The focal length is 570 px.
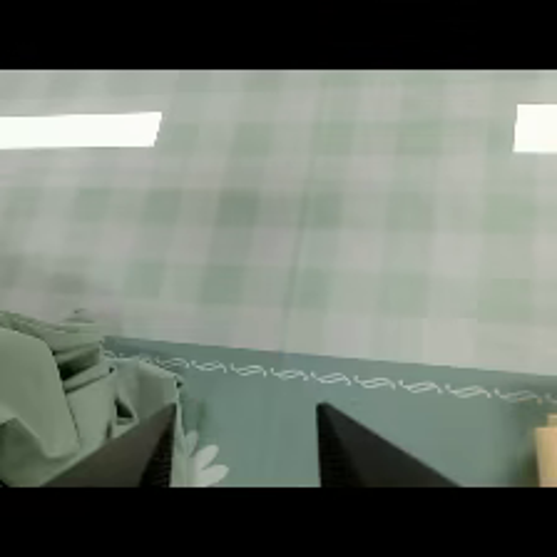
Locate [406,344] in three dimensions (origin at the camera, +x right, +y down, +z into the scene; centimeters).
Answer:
(13.2, 2.7, 45.8)

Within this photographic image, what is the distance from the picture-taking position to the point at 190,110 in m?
0.60

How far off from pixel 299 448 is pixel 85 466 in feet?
1.07

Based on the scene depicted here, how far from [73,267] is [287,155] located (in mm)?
236

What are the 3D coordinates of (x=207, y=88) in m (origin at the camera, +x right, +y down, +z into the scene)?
(-0.036, -0.234, 0.600)

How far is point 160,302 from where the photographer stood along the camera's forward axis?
0.53 m

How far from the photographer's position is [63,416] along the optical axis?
0.48 m

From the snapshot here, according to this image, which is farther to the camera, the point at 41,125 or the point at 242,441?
the point at 41,125

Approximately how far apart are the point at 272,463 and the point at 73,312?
0.792ft

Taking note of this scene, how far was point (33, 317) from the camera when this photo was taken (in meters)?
0.55

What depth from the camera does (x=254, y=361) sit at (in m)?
0.48

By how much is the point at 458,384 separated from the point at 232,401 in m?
0.18

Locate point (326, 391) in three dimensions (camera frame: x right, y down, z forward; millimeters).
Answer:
(69, 66, 460)

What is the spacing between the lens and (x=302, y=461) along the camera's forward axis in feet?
1.46

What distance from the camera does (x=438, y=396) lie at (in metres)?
0.44

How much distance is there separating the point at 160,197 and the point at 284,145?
132 mm

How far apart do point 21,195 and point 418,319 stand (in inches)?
16.89

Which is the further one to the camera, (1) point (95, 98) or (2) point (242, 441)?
(1) point (95, 98)

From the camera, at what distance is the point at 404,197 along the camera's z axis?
1.640 feet

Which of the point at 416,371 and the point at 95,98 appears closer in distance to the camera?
the point at 416,371

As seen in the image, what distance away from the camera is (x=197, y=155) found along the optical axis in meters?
0.57
